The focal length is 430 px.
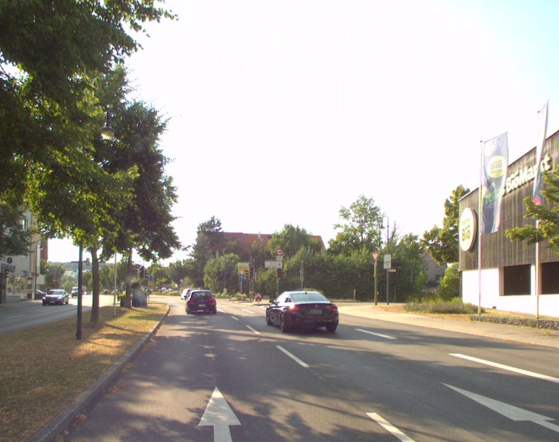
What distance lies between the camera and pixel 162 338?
12586 millimetres

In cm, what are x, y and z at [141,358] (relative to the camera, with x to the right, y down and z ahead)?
(-304, 295, 872)

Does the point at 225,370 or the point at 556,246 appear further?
the point at 556,246

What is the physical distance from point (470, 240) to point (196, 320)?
2184 centimetres

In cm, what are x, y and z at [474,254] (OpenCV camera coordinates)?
(1328, 254, 3284)

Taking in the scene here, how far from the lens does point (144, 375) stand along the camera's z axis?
701 cm

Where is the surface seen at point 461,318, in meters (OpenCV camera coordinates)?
(8.17, 4.53, 21.01)

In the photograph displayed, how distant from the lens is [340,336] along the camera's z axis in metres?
13.4

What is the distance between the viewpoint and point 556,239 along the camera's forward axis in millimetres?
12785

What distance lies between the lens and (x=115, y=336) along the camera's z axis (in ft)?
39.8

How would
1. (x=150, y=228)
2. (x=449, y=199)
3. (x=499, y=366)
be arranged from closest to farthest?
(x=499, y=366) < (x=150, y=228) < (x=449, y=199)

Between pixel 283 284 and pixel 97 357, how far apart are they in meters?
52.5

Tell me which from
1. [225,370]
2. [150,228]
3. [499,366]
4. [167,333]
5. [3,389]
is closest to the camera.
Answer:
[3,389]

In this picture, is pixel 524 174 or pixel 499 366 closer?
pixel 499 366

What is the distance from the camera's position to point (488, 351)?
1065 cm

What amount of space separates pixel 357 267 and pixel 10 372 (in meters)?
52.2

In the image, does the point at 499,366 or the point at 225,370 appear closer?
the point at 225,370

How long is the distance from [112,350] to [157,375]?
2660 millimetres

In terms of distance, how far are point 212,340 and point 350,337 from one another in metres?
4.29

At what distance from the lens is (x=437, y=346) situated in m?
11.4

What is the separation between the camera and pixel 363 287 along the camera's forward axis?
2204 inches

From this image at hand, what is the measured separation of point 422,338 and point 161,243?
17941 millimetres

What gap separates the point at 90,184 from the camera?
829cm
